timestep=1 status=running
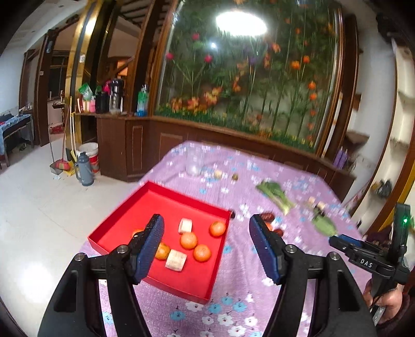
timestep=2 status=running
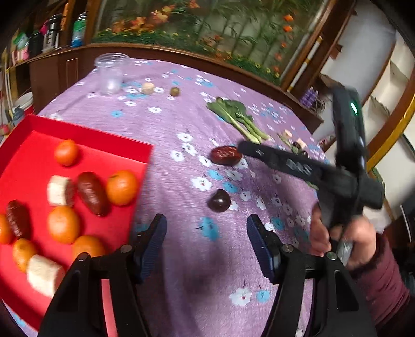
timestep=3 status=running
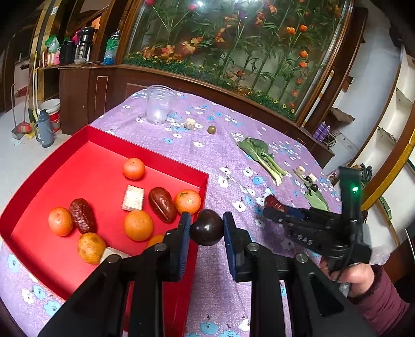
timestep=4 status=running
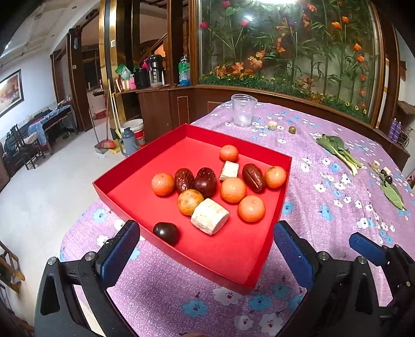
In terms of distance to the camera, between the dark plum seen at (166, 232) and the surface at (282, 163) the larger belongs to the surface at (282, 163).
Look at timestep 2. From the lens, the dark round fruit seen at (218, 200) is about 0.184 metres away.
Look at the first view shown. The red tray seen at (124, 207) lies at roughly 0.318 metres from the camera.
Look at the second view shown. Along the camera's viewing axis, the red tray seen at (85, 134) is 0.155 metres out.
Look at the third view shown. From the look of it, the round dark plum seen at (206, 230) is 0.103 metres from the camera.
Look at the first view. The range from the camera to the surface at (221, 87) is 1.292 metres.
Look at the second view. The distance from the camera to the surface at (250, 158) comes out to 0.285 metres.
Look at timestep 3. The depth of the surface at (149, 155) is 0.237 metres.
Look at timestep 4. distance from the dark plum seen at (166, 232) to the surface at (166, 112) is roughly 1.499 metres
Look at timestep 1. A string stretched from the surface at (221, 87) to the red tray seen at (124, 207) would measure 1.343 metres.
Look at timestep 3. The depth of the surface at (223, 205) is 0.257 metres.
